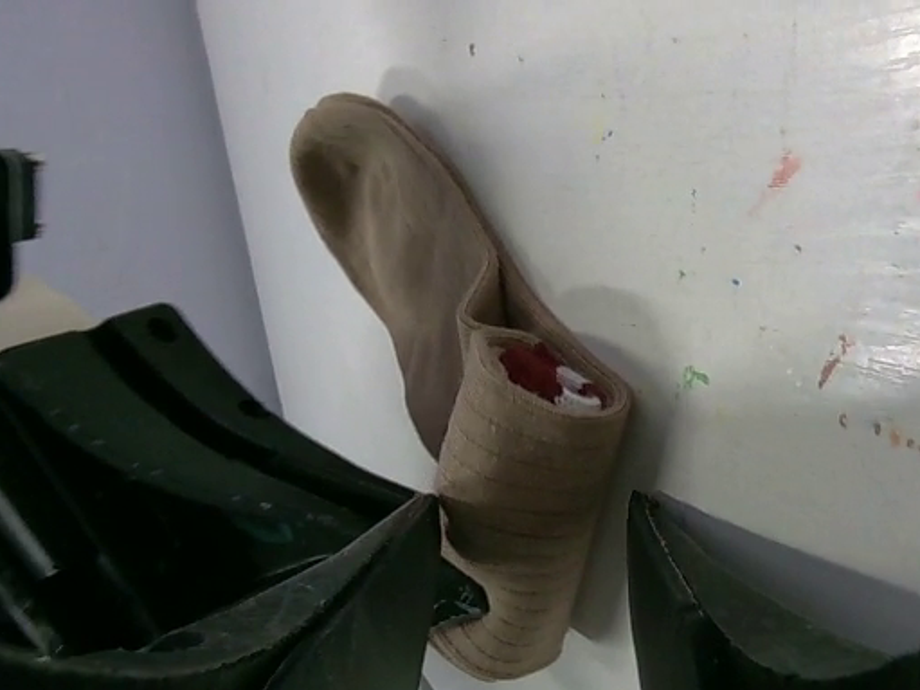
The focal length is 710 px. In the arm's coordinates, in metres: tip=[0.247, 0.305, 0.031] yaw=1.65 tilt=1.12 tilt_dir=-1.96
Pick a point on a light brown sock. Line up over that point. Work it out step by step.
Light brown sock: at (524, 463)
Where the gripper would land: (543, 513)
Offset right in the image ~ 0.002 m
Offset up in the image ~ 0.015 m
Image right, in the arm's axes = (cos(yaw), sin(yaw)) = (cos(1.65), sin(1.65)) = (-0.079, 0.997)
Image up, in the arm's axes = (-sin(yaw), cos(yaw)) = (-0.997, -0.079)
Move = offset right * image right + offset up * image up = 0.002 * (-0.079, 0.997) + 0.015 * (-0.997, -0.079) = (-0.015, 0.001) m
Goal = tip + move = (0.247, 0.305) + (-0.015, 0.001) = (0.232, 0.306) m
Distance to move = sqrt((-0.015)**2 + 0.001**2) = 0.015 m
Lined up before the move (within 0.02 m)? 0.015 < 0.02, so yes
